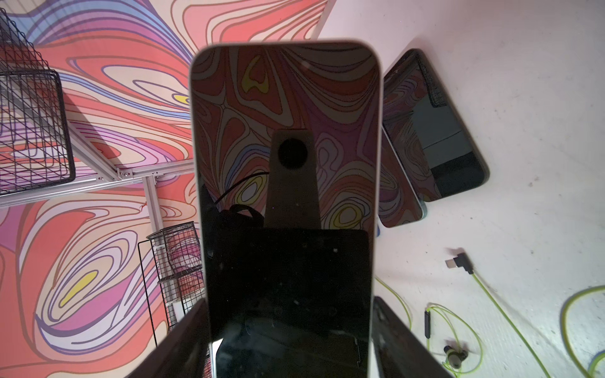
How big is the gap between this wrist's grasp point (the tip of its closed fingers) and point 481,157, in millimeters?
220

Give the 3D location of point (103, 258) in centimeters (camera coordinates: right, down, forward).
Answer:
(-51.8, 17.8, 58.2)

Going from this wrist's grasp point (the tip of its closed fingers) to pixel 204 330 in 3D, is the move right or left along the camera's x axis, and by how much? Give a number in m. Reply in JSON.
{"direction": "left", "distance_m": 0.036}

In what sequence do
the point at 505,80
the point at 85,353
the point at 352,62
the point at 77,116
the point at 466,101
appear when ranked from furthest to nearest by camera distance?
the point at 85,353 → the point at 77,116 → the point at 466,101 → the point at 505,80 → the point at 352,62

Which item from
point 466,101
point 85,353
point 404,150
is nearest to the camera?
point 466,101

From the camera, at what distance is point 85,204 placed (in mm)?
588

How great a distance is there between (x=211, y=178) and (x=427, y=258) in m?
0.291

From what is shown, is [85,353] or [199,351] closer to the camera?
[199,351]

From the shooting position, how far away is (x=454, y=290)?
0.248 m

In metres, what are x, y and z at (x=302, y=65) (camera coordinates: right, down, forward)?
(0.004, -0.043, 0.079)

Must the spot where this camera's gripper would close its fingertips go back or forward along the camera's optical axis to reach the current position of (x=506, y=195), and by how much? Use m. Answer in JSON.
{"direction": "forward", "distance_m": 0.093}

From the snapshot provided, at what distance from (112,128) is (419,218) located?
62.5 cm

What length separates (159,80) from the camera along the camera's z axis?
0.408 m

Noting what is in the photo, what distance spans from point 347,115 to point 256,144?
0.036 m

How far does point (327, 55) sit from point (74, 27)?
0.408 m

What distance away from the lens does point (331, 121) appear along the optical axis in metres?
0.080

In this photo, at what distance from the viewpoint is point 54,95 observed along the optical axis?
0.290 m

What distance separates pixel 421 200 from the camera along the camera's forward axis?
0.257 m

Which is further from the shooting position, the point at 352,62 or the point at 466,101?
the point at 466,101

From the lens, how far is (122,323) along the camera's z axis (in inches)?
22.46

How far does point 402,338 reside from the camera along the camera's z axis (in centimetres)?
6.9

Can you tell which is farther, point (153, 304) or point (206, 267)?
point (153, 304)

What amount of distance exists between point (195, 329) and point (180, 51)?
425 mm

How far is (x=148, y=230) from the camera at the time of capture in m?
0.637

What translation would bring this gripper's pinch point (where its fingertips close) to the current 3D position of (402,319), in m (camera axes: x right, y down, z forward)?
(0.171, 0.138, 0.232)

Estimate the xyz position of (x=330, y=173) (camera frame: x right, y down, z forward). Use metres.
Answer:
(0.015, -0.005, 0.083)

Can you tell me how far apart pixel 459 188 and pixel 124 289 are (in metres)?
0.780
